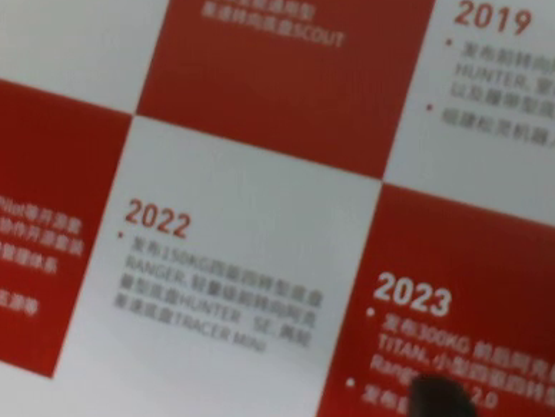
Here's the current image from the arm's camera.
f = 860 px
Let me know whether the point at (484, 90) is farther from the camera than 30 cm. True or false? false
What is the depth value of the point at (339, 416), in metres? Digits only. 0.127
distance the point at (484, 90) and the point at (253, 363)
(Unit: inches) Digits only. 2.1
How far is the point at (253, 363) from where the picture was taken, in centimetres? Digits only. 13.1
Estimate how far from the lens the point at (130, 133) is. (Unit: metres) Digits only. 0.139
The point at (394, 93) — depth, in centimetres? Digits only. 13.1
